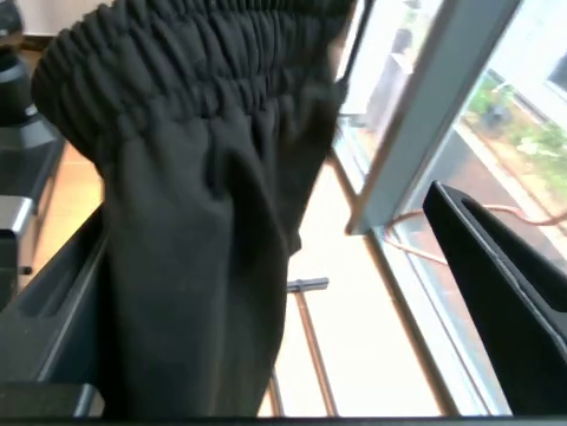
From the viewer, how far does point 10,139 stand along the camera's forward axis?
440 millimetres

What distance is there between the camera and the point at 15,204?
0.398 m

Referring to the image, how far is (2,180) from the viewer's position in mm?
413

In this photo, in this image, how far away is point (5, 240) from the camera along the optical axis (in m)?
0.380

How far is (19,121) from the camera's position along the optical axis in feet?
1.458

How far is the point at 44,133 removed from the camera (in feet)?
1.492
